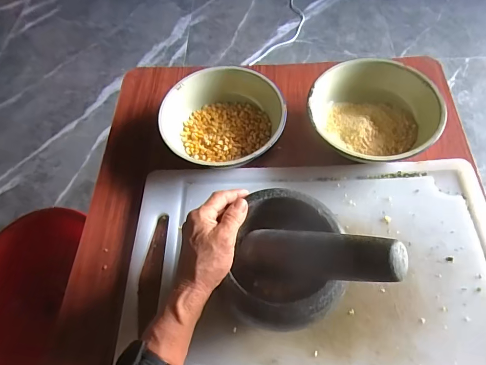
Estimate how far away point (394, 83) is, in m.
0.514
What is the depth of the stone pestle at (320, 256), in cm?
34.1
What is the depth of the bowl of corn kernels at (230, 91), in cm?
54.5
